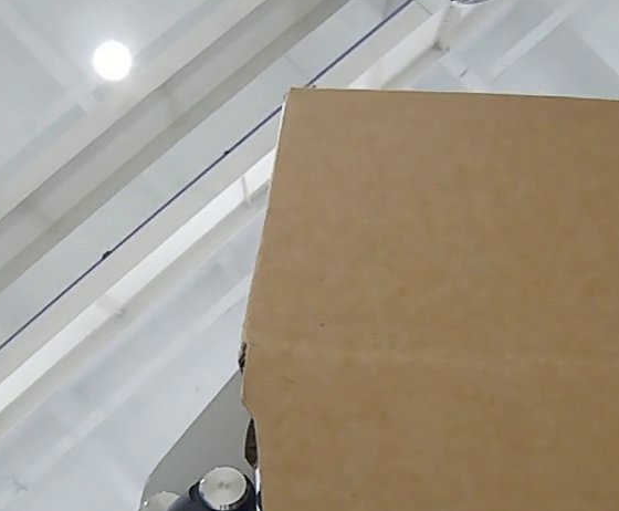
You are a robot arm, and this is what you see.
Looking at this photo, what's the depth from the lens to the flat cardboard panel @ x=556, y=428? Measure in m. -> 0.06 meters
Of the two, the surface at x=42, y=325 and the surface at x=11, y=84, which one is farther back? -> the surface at x=11, y=84
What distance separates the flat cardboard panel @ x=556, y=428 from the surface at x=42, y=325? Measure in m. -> 3.66 meters
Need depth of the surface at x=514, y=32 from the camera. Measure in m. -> 3.89 meters
